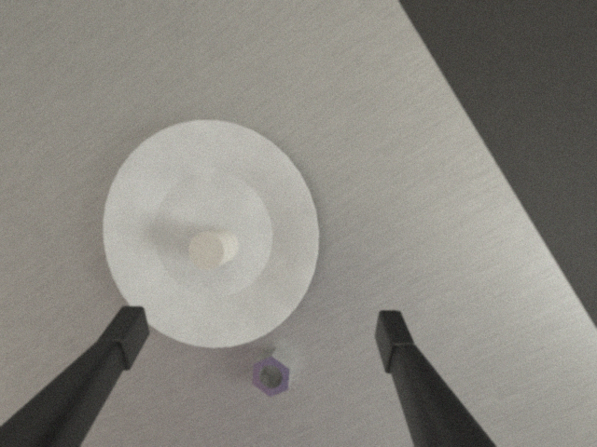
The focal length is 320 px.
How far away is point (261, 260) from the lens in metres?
0.34

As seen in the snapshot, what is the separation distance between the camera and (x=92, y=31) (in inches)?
14.05

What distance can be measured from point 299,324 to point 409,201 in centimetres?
17.0

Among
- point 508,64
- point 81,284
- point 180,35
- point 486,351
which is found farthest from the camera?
point 508,64

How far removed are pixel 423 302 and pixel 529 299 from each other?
0.10 m

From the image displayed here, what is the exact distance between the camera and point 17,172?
1.270ft

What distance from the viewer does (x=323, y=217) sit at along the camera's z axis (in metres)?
0.33

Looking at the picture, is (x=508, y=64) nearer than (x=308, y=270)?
No

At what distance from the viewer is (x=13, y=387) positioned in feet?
1.35

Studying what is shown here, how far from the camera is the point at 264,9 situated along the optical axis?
0.32 meters

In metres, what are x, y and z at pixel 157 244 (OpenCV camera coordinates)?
(-0.158, 0.023, 0.359)

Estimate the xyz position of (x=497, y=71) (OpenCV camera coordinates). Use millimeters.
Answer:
(523, -400, 844)

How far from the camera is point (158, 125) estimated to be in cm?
35.3

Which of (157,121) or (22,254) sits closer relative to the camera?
(157,121)

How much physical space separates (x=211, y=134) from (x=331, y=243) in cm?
16.6

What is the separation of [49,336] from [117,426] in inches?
5.42

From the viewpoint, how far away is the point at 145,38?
1.140 feet
